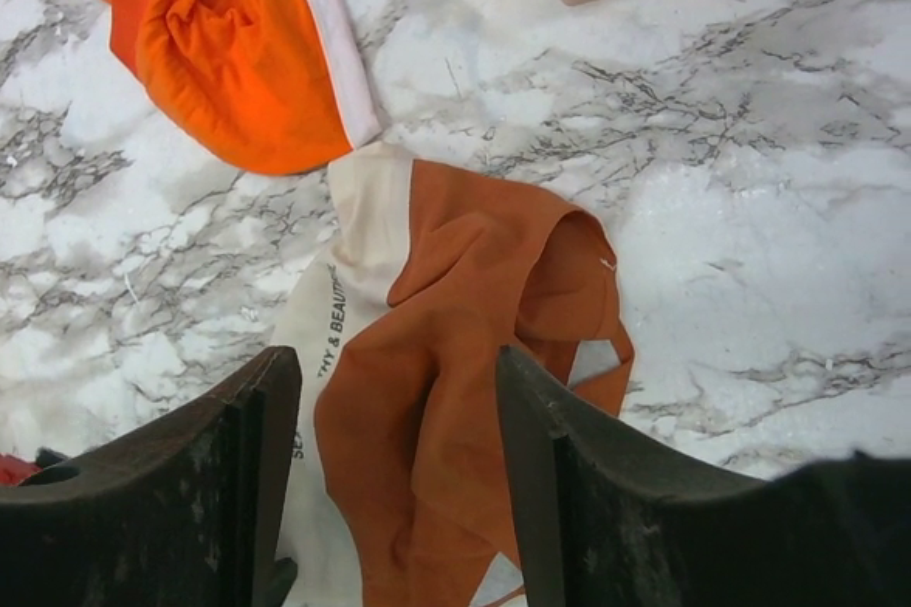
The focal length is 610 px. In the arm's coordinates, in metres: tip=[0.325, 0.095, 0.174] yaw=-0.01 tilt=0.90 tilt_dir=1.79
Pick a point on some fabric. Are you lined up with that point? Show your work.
Fabric: at (451, 264)
Where the gripper would land if lowered vertically: (477, 329)
Gap right in the image ≈ -0.012 m
Gap up in the image ≈ 0.026 m
Image right, in the arm's axes = (cos(yaw), sin(yaw)) = (cos(-0.01), sin(-0.01)) = (1.000, -0.010)
Image up, in the arm's axes = (-sin(yaw), cos(yaw)) = (0.010, 1.000)
Move = gap right · image right + gap up · image up = -0.012 · (1.000, -0.010) + 0.026 · (0.010, 1.000) = (-0.012, 0.026) m
Target = tip + move = (0.325, 0.095) + (-0.012, 0.026) = (0.313, 0.121) m
Distance to move = √((-0.012)² + 0.026²) = 0.029 m
Lined up (within 0.02 m)? 0.029 ≥ 0.02, so no
